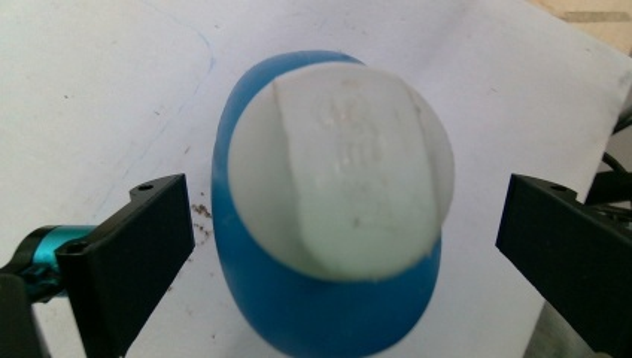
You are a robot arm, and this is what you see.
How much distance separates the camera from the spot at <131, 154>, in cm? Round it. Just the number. 24
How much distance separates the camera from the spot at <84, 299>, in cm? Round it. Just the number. 6
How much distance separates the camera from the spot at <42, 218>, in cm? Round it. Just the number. 22
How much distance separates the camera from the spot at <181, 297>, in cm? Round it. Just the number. 21
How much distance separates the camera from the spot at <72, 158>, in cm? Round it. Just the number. 23
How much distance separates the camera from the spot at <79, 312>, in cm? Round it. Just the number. 6
